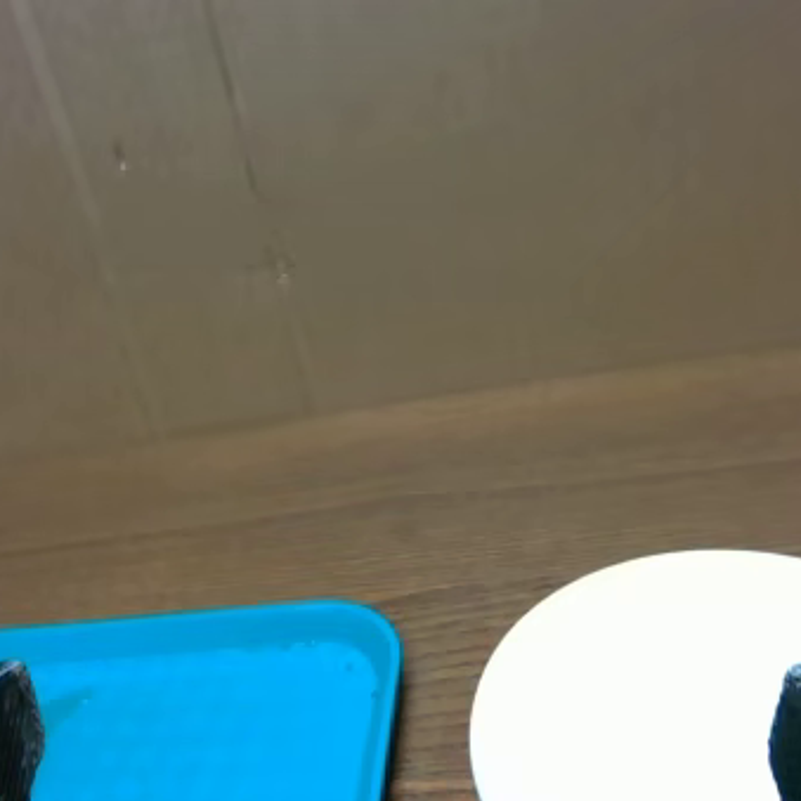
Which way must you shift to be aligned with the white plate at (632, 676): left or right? Right!
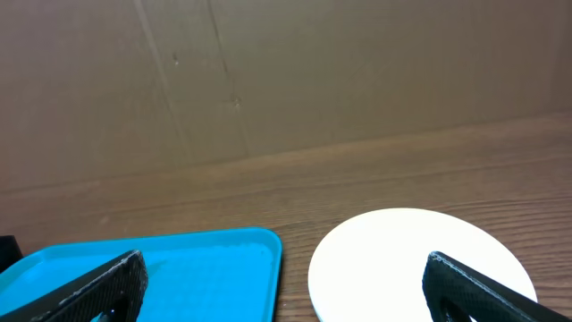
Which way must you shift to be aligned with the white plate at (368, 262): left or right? Right!
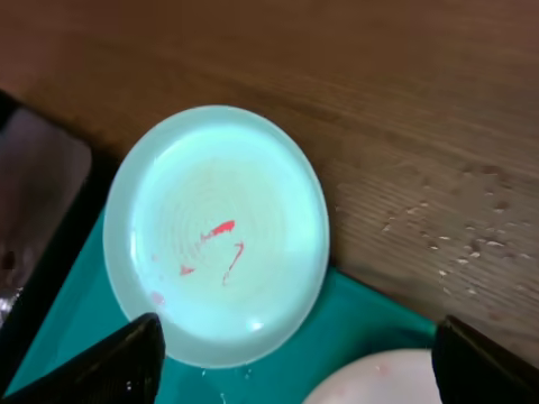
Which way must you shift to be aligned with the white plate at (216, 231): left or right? Left!
